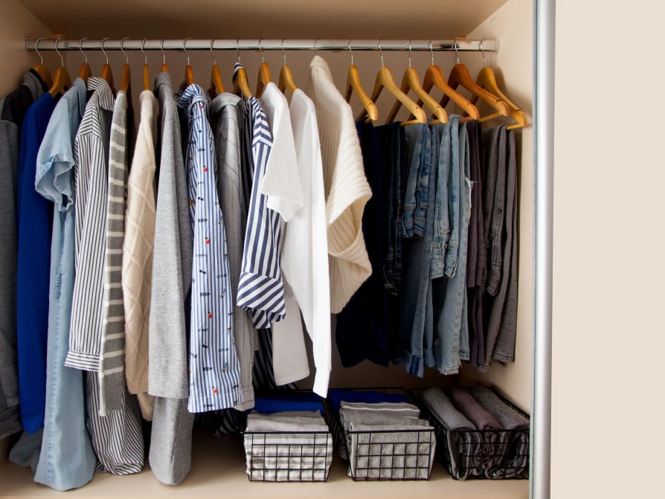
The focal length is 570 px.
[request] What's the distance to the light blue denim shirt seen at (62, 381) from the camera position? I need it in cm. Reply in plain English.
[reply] From the lens, the light blue denim shirt seen at (62, 381) is about 113.7 cm away.
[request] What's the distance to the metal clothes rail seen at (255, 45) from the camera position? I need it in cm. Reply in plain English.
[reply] From the lens, the metal clothes rail seen at (255, 45) is about 131.3 cm away.
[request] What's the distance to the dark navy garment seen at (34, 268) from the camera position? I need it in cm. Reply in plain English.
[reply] From the lens, the dark navy garment seen at (34, 268) is about 115.0 cm away.
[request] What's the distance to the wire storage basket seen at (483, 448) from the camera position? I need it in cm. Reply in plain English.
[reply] From the lens, the wire storage basket seen at (483, 448) is about 122.0 cm away.
